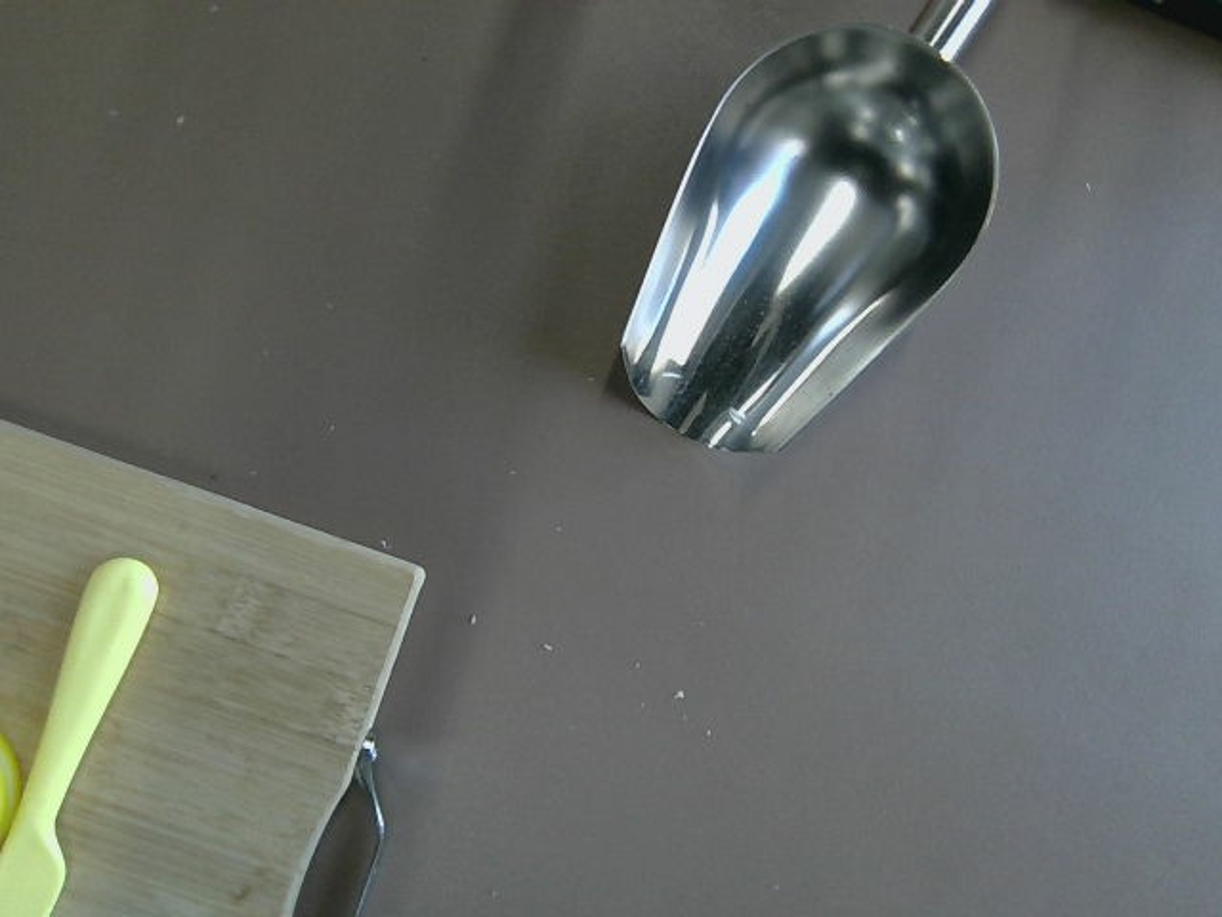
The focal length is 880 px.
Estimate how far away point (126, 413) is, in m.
0.318
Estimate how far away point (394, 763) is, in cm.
32.2
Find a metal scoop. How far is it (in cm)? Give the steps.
Location: (837, 190)
Opposite edges: (697, 147), (951, 274)
Size in pixels = √((951 - 697)² + (274 - 147)²) = 284 px
Physical size ≈ 9.6 cm
Distance from the camera = focal length × physical size / size in pixels = 880 × 9.6 / 284 = 29.7 cm
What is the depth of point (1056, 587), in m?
0.335
